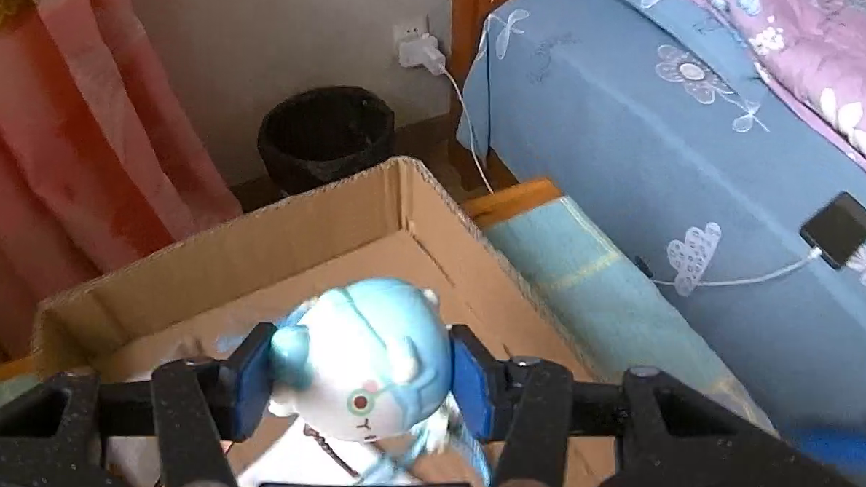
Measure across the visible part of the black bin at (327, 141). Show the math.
True size: about 26.7 cm
Edge pixels: (259, 157), (393, 110)
Size in pixels = sqrt((393 - 259)^2 + (157 - 110)^2) = 142 px
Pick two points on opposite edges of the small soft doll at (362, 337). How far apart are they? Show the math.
True size: about 4.2 cm
Edge pixels: (359, 442), (364, 279)
Size in pixels = sqrt((364 - 359)^2 + (442 - 279)^2) = 163 px
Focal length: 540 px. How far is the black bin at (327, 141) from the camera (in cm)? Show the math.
Distance from the camera = focal length * true size / size in pixels = 540 * 26.7 / 142 = 101.5 cm
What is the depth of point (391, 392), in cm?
12.5
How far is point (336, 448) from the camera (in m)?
0.251
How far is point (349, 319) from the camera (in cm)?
13.2
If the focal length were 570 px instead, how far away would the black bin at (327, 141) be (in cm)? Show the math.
Distance from the camera = focal length * true size / size in pixels = 570 * 26.7 / 142 = 107.2 cm
